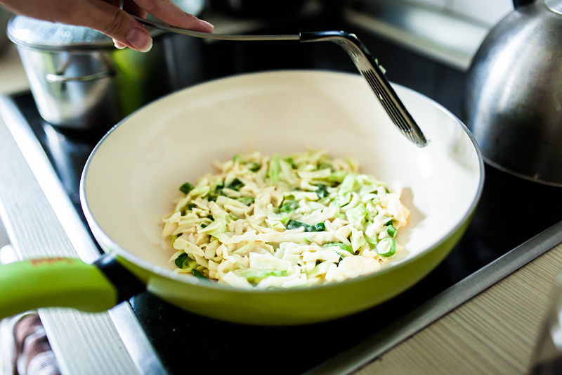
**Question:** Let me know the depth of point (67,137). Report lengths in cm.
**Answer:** Around 66.2 cm

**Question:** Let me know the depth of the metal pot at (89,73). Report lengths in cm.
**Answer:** Around 61.6 cm

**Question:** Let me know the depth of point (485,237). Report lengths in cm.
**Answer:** Around 52.0 cm

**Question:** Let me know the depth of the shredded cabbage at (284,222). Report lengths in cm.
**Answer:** Around 53.6 cm

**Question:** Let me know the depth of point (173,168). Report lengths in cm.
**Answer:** Around 58.8 cm

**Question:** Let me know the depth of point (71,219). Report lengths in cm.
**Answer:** Around 55.4 cm

